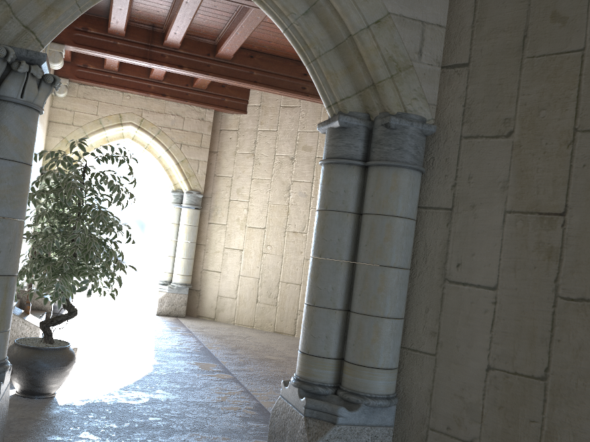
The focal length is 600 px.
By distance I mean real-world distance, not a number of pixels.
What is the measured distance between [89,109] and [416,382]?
641 cm

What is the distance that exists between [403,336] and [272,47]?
4658 millimetres

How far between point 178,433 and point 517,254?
2.00 meters

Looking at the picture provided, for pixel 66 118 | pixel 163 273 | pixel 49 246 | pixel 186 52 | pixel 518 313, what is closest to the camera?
pixel 518 313

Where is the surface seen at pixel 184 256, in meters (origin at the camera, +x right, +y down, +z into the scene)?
(-1.53, 0.50, 8.19)

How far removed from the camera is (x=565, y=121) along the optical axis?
8.23 ft

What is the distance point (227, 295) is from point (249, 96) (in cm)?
281

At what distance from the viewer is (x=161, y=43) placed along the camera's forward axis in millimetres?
6550

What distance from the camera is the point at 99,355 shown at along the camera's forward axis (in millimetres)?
4993

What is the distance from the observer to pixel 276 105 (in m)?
8.21

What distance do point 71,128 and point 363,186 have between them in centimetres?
595

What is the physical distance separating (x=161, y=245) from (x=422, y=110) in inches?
304

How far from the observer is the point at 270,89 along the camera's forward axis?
22.8 feet

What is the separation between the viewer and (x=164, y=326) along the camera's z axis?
282 inches

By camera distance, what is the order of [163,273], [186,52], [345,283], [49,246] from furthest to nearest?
[163,273], [186,52], [49,246], [345,283]

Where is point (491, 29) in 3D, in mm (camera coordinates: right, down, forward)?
(896, -876, 2784)

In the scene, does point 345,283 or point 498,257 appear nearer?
point 498,257

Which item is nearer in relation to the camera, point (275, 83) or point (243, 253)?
point (275, 83)

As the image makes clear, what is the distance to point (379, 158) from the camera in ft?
9.13

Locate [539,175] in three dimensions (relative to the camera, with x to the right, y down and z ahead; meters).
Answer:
(1.03, -0.19, 2.55)

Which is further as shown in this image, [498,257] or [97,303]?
[97,303]

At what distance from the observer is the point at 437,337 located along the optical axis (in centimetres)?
275

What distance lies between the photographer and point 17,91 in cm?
235
